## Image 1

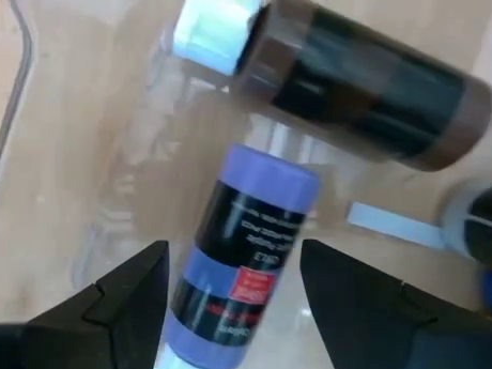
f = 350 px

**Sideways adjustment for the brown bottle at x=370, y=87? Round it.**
right by 0.04 m

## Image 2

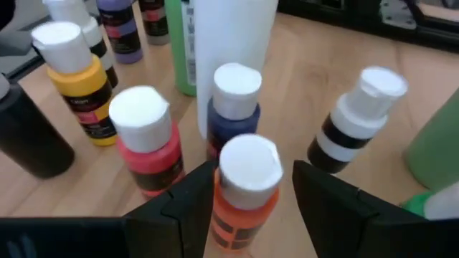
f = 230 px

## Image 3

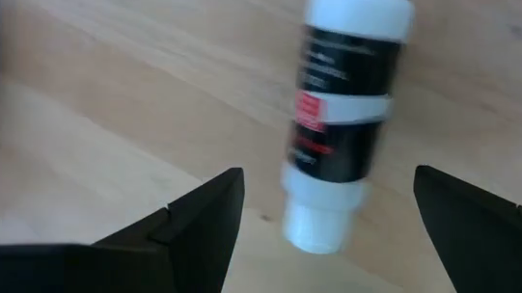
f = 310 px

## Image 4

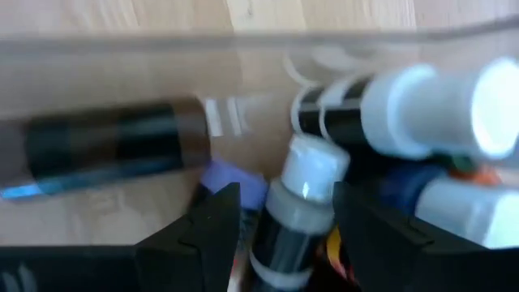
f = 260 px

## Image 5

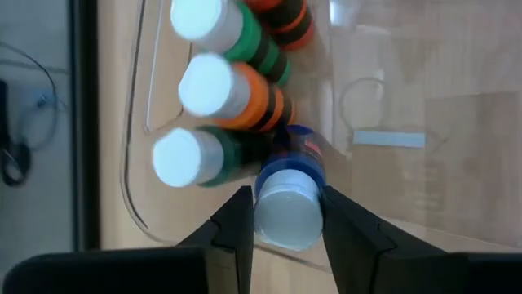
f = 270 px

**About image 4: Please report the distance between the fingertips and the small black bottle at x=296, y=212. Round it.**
0.01 m

